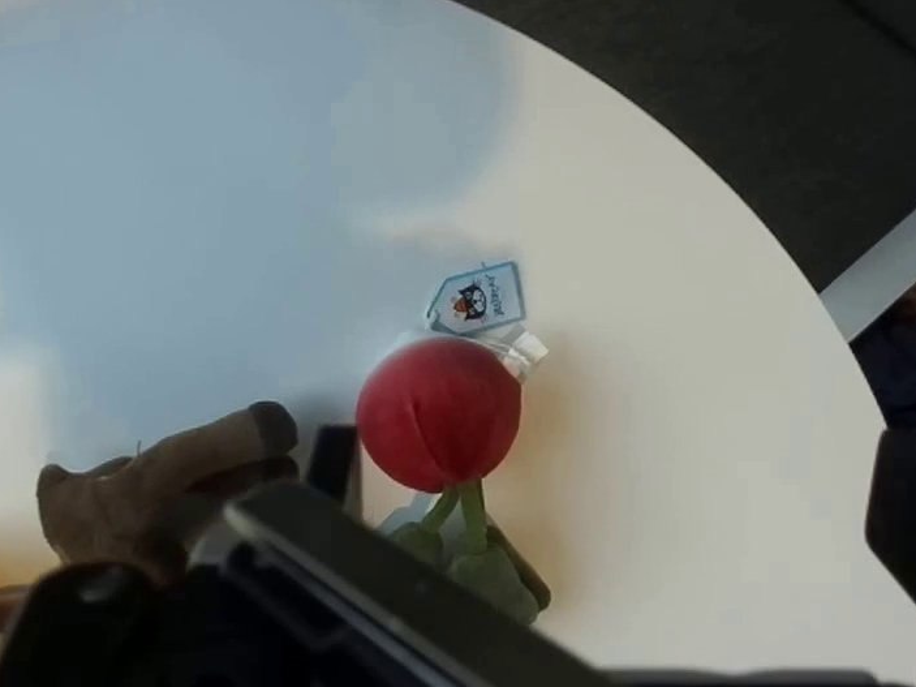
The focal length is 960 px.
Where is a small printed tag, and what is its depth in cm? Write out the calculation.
Position in the image: (477, 300)
Opposite edges: (426, 313), (522, 289)
Size in pixels = sqrt((522 - 426)**2 + (313 - 289)**2) = 99 px
True size ~ 5.2 cm
Depth = focal length * true size / size in pixels = 960 * 5.2 / 99 = 50.4 cm
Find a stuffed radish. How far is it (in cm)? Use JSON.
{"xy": [439, 409], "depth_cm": 43.1}
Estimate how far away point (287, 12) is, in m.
0.455
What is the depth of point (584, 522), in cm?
53.5
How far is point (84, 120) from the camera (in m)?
0.446
